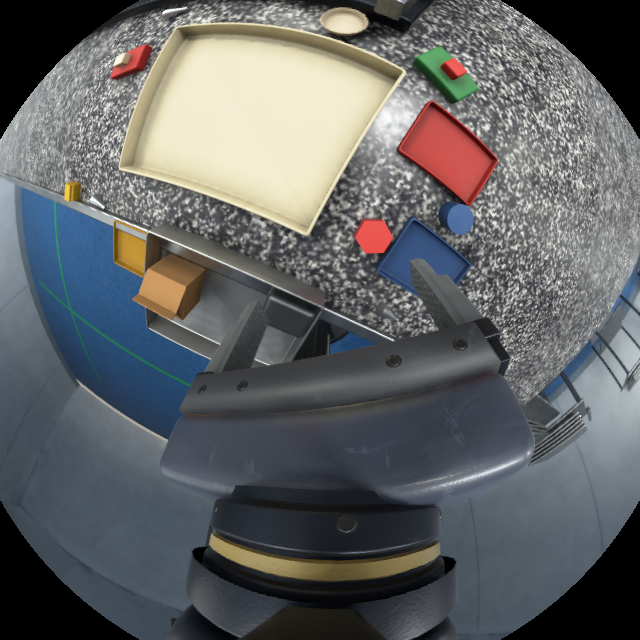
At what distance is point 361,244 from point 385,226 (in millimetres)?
38

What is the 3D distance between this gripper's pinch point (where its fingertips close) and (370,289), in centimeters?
17.5

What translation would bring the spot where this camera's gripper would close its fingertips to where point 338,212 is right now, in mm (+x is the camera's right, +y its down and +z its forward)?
(13, -114, 99)

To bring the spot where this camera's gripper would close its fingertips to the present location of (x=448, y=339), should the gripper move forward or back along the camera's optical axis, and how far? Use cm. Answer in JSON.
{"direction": "back", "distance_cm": 9.6}

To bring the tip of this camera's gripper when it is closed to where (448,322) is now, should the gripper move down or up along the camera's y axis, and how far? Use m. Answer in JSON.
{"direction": "down", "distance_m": 0.021}

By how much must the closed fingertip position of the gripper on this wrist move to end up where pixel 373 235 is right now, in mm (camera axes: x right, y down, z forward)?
(56, -84, 98)

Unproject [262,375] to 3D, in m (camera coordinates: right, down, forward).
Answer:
(-0.020, 0.019, 0.073)

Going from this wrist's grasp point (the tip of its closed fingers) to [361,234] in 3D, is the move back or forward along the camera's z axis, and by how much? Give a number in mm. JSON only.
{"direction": "forward", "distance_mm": 99}

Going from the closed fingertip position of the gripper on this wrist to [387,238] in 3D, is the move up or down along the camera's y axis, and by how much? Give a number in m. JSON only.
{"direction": "up", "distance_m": 0.081}

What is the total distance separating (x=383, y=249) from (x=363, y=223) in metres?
0.04

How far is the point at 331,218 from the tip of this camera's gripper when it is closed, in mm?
150

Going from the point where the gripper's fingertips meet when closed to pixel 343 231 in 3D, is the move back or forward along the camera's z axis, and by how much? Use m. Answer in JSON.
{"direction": "forward", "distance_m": 0.114}

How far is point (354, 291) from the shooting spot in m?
0.32

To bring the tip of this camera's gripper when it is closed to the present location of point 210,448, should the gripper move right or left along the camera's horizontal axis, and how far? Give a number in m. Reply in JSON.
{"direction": "left", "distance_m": 0.042}

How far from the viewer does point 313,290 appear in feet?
1.00

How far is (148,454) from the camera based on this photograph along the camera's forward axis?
3.23 m

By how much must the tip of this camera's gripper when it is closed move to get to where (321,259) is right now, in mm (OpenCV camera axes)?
(-8, -62, 139)

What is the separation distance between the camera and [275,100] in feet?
0.54

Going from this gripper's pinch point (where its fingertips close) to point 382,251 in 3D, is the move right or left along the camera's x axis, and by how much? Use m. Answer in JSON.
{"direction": "right", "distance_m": 0.069}

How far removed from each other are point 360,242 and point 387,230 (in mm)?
37
